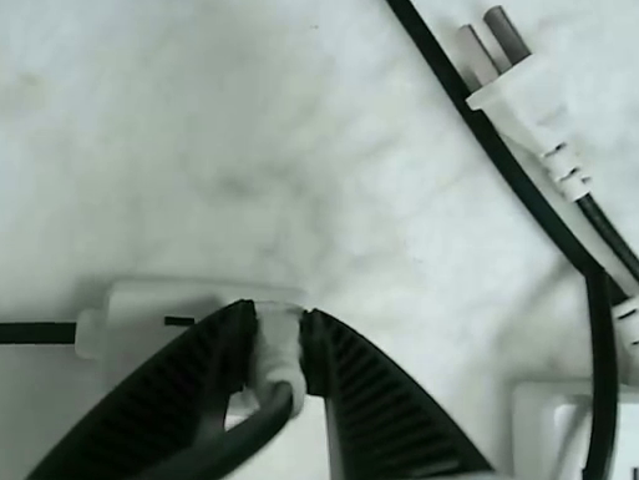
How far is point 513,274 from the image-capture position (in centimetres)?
14.7

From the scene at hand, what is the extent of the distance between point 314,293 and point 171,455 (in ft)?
0.214

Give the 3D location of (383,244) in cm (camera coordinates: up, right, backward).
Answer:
(-0.1, 1.6, -14.6)

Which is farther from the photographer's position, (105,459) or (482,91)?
(482,91)

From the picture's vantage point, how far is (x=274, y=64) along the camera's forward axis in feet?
0.482

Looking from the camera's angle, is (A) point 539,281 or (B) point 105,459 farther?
(A) point 539,281

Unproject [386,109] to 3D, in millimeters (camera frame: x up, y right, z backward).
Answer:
(34, 17, -148)

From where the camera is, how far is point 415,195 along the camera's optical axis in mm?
147

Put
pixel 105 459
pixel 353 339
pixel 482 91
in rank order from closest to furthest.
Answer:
pixel 105 459, pixel 353 339, pixel 482 91

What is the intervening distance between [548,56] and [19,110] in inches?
5.36

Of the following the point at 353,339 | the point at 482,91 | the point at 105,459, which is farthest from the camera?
the point at 482,91

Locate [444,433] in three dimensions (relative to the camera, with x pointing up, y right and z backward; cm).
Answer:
(-3.2, 2.1, -9.4)

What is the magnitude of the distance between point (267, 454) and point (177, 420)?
5.0cm

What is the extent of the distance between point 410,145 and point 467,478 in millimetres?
89

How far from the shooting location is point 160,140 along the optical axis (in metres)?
0.144

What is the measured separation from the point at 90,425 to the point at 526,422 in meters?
0.104

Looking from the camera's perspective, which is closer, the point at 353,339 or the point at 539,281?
the point at 353,339

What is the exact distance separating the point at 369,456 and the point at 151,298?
7.2cm

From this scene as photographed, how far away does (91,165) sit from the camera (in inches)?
5.63

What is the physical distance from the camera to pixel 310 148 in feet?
0.480

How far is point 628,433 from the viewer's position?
0.454 ft

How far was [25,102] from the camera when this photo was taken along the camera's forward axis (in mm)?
143

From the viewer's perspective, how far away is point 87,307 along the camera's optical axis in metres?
0.141
